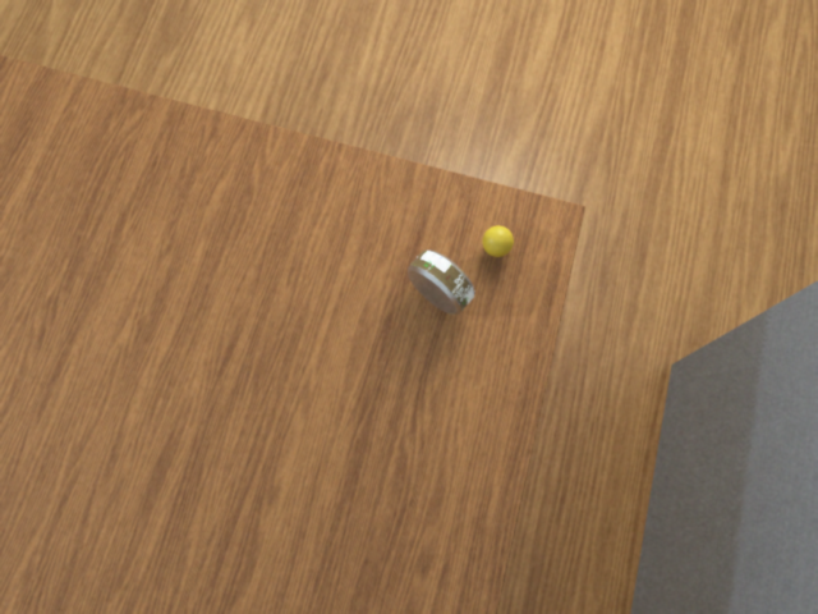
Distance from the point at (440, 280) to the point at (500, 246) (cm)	11
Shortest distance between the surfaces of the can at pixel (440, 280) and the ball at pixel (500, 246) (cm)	6
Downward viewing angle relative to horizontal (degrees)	73
